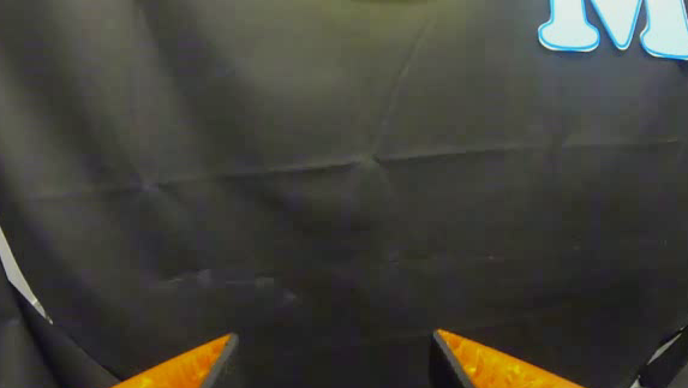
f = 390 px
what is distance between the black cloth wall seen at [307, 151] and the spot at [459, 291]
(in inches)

Approx. 15.5 inches.

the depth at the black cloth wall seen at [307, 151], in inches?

Approx. 22.4 inches.

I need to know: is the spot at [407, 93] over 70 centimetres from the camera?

No.

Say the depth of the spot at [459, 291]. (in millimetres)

Approx. 676 millimetres.

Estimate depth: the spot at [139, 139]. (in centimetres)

Approx. 49.6 centimetres.

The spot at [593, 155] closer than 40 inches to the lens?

Yes.

